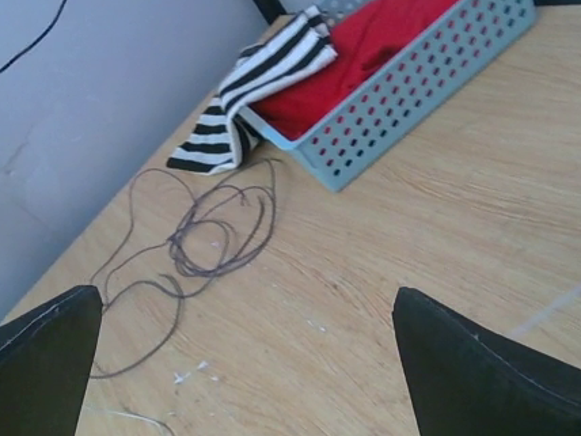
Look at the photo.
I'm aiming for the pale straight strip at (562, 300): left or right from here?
right
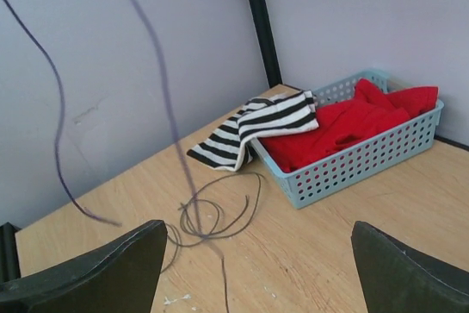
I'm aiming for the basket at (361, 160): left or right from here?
right
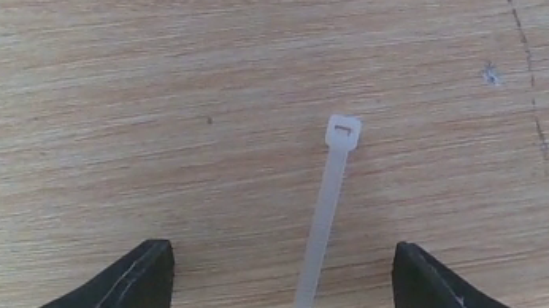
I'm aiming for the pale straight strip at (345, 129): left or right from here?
right
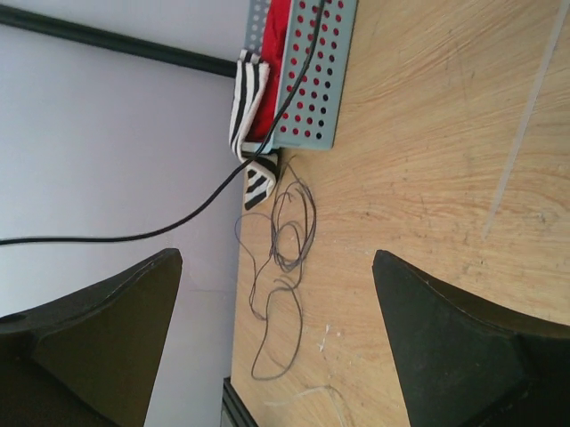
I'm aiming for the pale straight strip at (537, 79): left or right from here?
right
